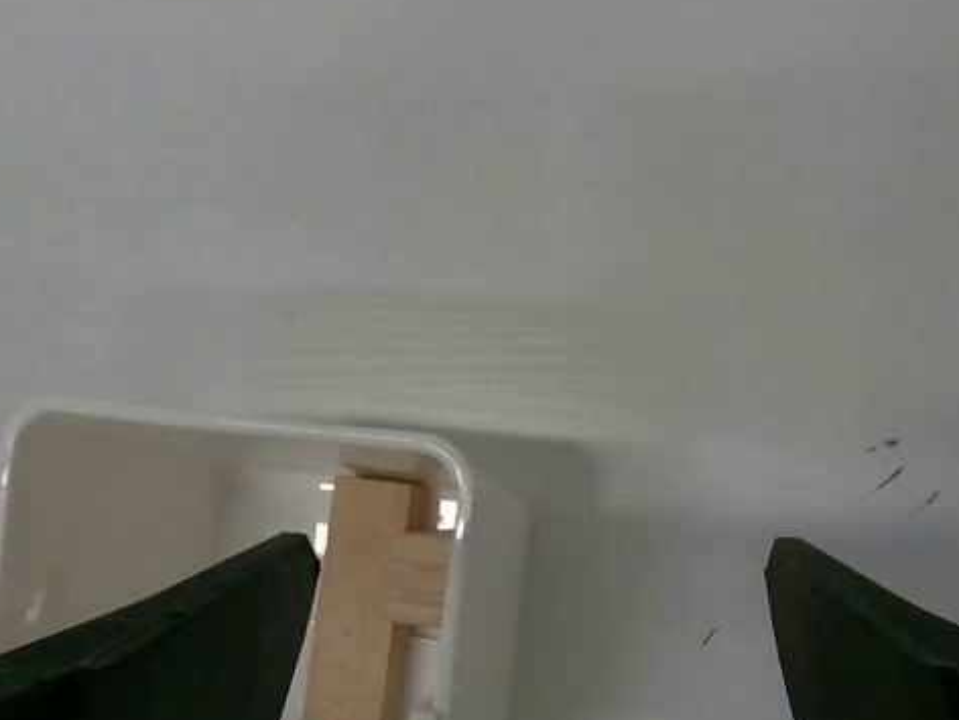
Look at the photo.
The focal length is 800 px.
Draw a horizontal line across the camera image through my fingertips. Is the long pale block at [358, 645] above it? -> No
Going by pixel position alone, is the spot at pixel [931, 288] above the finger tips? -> Yes
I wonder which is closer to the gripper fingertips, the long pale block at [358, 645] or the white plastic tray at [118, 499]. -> The long pale block
